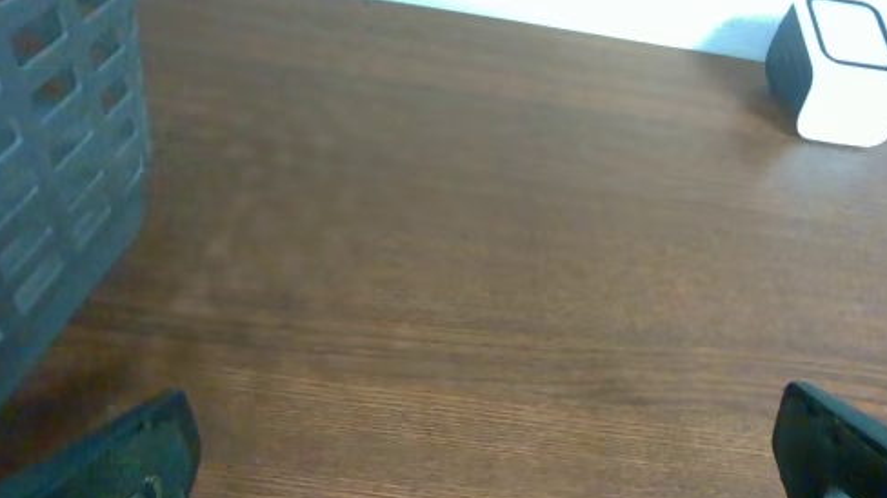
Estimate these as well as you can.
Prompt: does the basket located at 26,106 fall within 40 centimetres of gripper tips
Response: Yep

